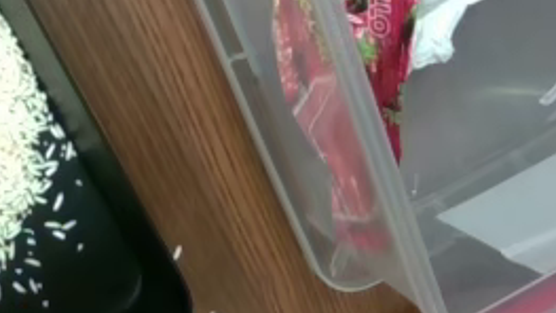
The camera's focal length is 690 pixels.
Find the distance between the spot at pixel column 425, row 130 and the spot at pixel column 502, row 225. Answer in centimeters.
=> 5.8 centimeters.
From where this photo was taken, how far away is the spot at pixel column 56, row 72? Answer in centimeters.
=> 24.7 centimeters.
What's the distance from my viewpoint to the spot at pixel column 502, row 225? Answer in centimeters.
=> 28.1 centimeters.
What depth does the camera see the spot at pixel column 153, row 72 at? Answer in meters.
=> 0.267 meters.
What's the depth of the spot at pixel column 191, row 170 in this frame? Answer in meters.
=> 0.280 meters.
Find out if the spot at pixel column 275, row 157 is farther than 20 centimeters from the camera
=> Yes.
